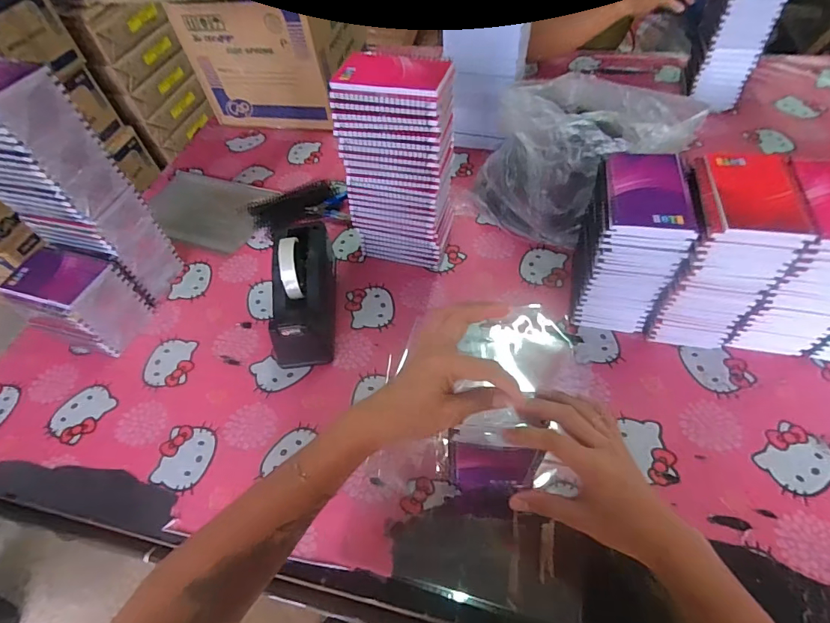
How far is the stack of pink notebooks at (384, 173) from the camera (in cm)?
63.3
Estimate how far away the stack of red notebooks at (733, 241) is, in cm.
55.4
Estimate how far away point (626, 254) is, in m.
0.531
